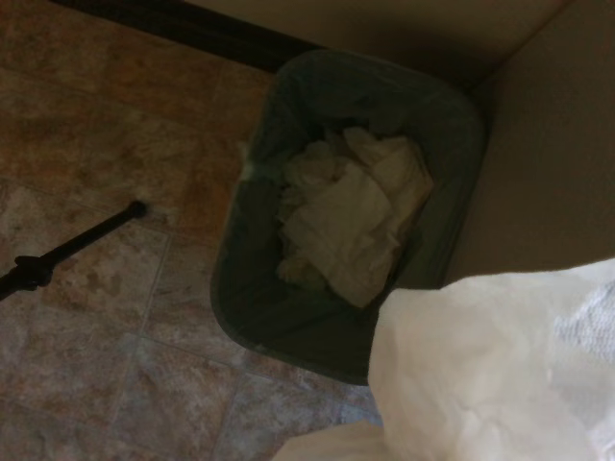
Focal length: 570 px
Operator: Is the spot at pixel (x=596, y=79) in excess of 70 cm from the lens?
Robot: No
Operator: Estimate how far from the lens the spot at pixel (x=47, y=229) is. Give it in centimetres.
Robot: 109.6 cm
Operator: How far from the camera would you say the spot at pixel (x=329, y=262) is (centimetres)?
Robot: 89.1 cm
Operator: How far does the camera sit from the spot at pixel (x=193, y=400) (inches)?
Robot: 43.1 in
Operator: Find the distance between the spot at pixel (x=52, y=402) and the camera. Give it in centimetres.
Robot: 110.9 cm
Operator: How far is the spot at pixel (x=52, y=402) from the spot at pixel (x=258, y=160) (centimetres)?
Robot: 72.2 cm
